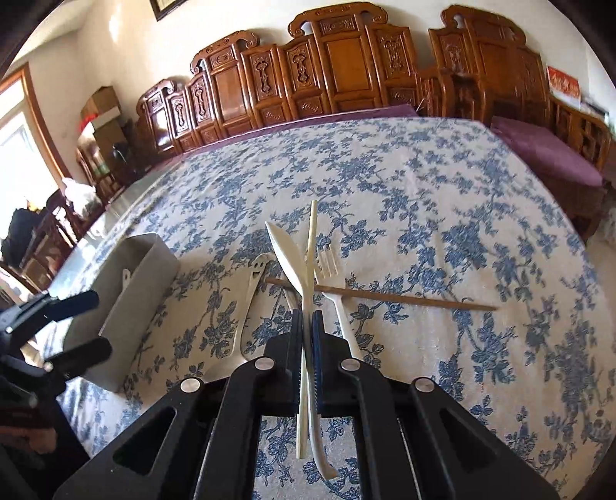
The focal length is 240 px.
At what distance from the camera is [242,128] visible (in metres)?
1.240

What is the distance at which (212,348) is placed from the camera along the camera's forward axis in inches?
7.58

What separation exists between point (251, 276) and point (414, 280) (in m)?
0.158

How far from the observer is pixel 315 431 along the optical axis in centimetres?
9.6

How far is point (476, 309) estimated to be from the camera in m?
0.153

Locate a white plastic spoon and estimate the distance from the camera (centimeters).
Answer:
[289,254], 14.7 centimeters

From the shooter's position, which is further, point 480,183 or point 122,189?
point 122,189

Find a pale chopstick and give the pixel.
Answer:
[313, 231]

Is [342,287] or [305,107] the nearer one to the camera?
[342,287]

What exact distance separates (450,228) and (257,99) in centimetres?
132.3

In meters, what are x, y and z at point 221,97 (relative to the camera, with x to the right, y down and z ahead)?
(-0.528, -1.004, 1.147)

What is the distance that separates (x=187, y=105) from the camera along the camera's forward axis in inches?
48.23

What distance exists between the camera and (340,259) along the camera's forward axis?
0.226m

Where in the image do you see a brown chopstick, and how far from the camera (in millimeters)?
[404, 299], 180 millimeters

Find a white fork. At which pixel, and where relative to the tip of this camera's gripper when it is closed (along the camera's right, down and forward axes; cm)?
(331,269), offset (2.2, -2.7, 9.1)

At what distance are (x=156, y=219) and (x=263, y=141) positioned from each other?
0.341 metres

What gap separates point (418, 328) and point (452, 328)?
1.11 inches

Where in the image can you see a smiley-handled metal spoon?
[252,285]

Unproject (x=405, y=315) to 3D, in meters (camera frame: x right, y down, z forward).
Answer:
(0.077, 0.044, 0.170)

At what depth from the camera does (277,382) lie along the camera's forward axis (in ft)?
0.242

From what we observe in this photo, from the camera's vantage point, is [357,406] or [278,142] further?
[278,142]

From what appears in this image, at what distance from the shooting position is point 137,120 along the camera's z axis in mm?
1379
